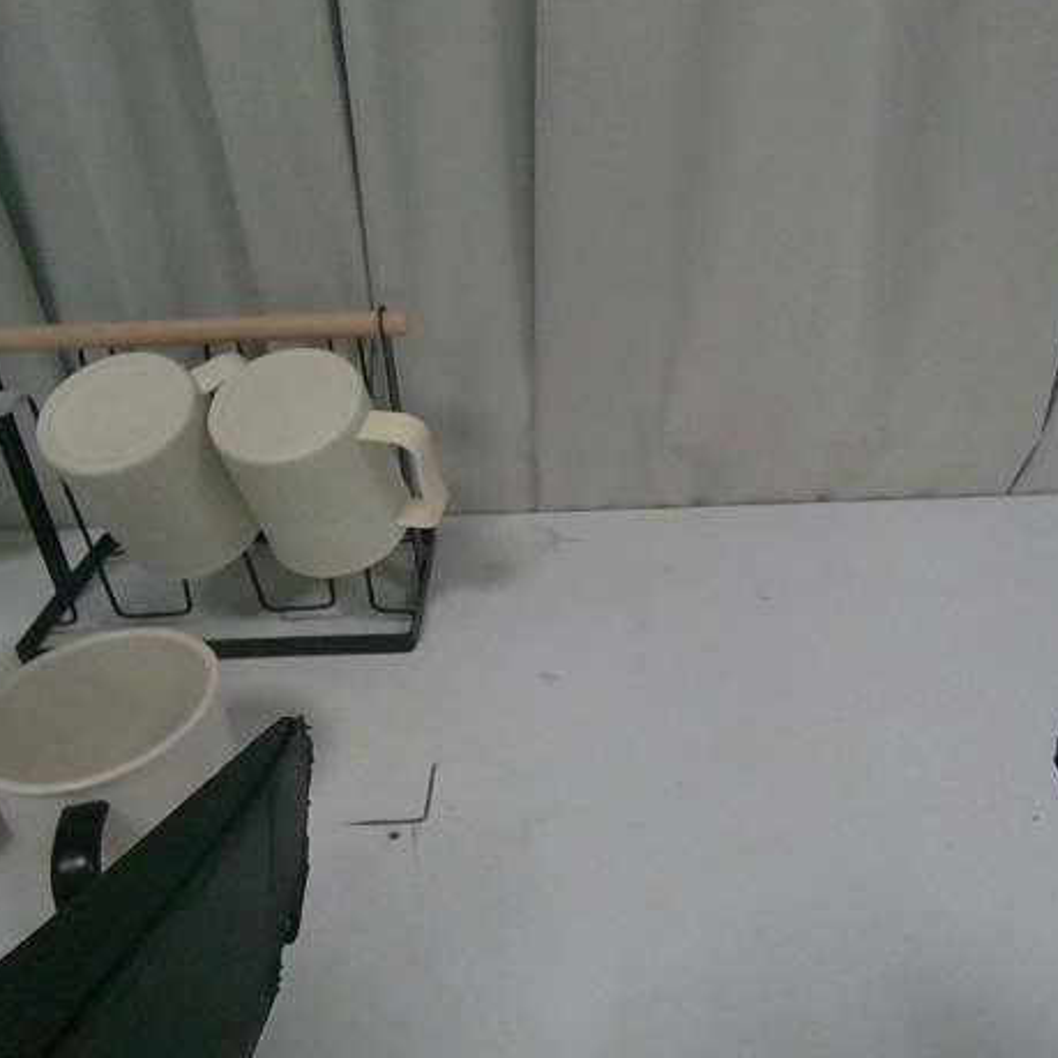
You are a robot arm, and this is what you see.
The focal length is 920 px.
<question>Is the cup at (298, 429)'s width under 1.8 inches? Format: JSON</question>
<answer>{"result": false}</answer>
